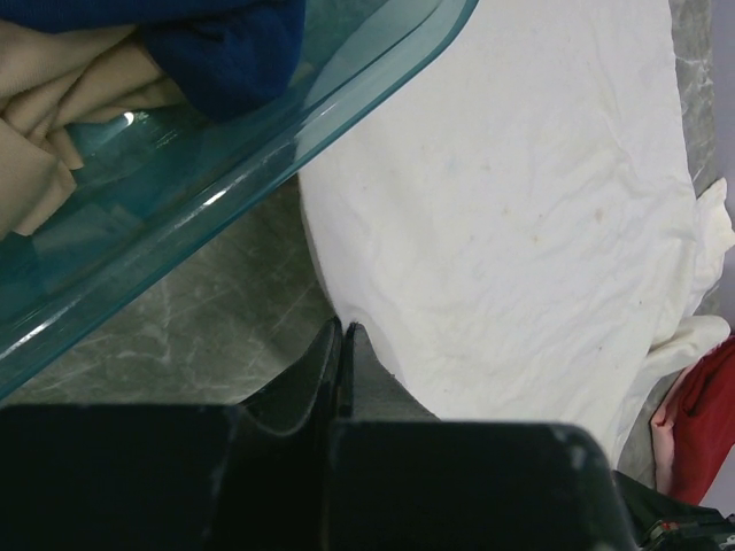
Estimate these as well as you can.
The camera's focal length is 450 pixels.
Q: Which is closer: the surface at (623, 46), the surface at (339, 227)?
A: The surface at (339, 227).
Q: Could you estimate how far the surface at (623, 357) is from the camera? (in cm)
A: Approx. 47.2 cm.
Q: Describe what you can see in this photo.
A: A dark gripper is at the bottom of the view, with its tips at the edge of a white cloth spread on a dark, marbled surface. At the upper left is a see-through teal container holding beige and dark blue fabric. Some red and pink fabric lies at the right edge.
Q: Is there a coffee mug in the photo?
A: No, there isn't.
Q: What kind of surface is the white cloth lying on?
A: It is lying on a dark grey-green surface with a pale, marble-like pattern.
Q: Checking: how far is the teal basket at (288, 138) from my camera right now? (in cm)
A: Approx. 14.9 cm.
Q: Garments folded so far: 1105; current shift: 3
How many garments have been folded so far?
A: 1105 garments
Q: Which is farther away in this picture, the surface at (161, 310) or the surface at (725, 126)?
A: The surface at (725, 126).
